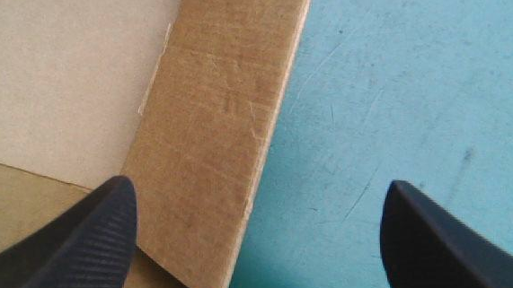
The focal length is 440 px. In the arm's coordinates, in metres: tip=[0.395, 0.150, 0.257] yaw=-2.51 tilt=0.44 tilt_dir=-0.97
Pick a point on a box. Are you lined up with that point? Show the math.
Box: pixel (135, 23)
Spot straight below the gripper: (254, 184)
Error right in the image ≈ -0.077 m
Error up in the image ≈ 0.087 m
Image right, in the arm's axes = (cos(yaw), sin(yaw)) = (cos(-2.51), sin(-2.51)) = (-0.807, -0.590)
Image up, in the arm's axes = (-sin(yaw), cos(yaw)) = (0.590, -0.807)
Move = error right × image right + error up × image up = -0.077 × (-0.807, -0.590) + 0.087 × (0.590, -0.807) = (0.113, -0.025) m
New position = tip + move = (0.395, 0.150) + (0.113, -0.025) = (0.508, 0.125) m
Distance to move = √(0.113² + (-0.025)²) = 0.116 m
Lined up (within 0.02 m)? 0.116 ≥ 0.02, so no
